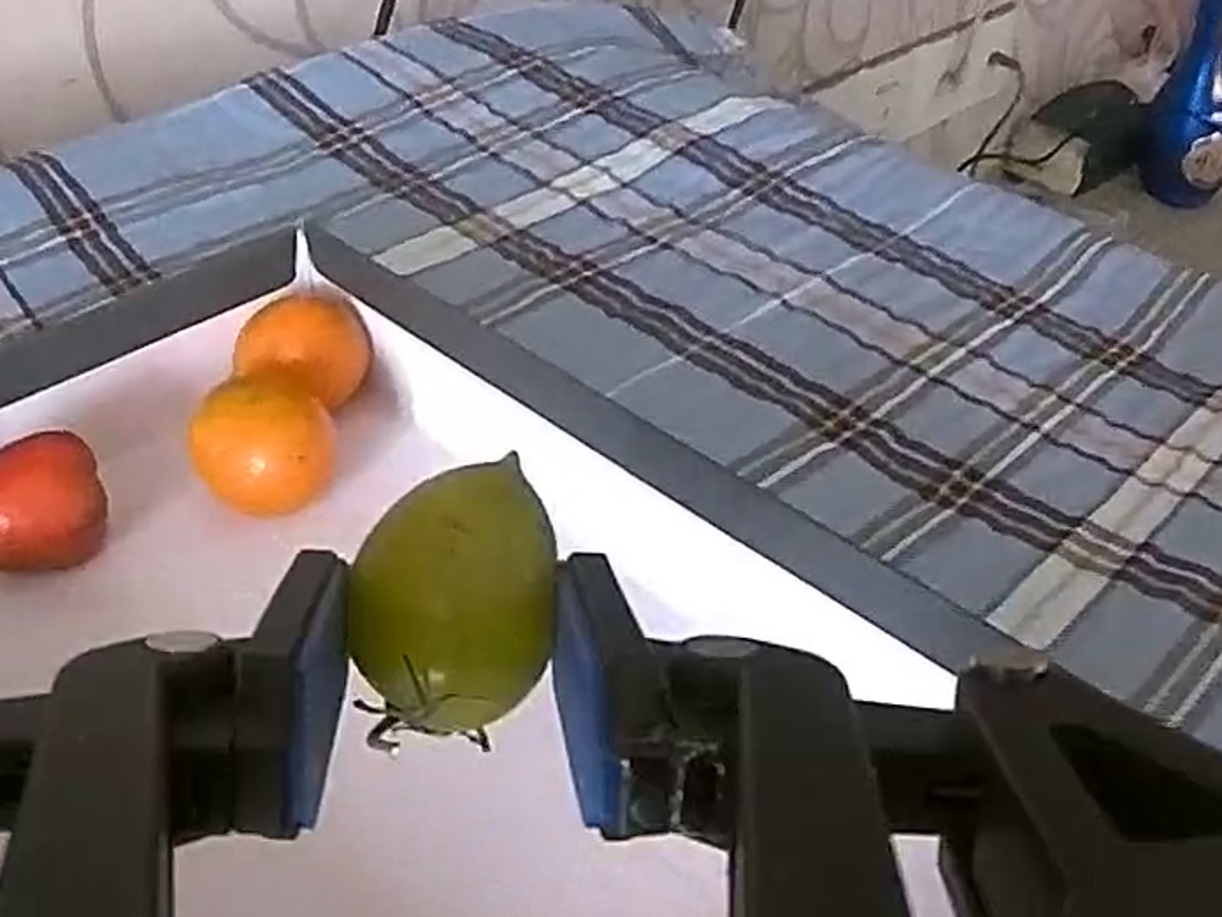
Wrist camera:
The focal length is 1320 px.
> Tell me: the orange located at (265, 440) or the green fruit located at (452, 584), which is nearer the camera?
the green fruit
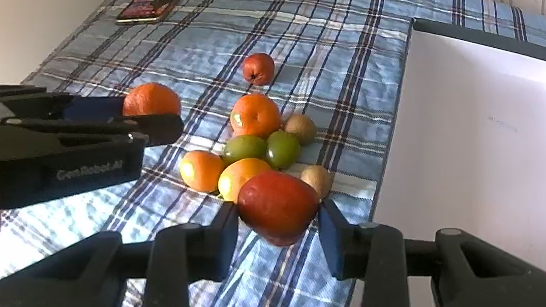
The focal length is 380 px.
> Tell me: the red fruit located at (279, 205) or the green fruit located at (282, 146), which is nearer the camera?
the red fruit
